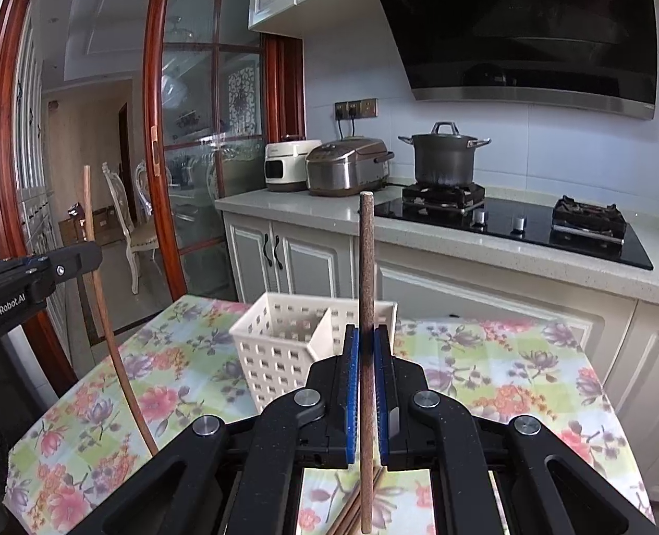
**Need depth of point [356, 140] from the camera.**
118.5 cm

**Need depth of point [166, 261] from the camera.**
138.5 cm

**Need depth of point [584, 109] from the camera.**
73.8 cm

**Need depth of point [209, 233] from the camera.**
159.2 cm

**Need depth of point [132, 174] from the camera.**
435.2 cm

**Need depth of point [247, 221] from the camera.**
126.3 cm

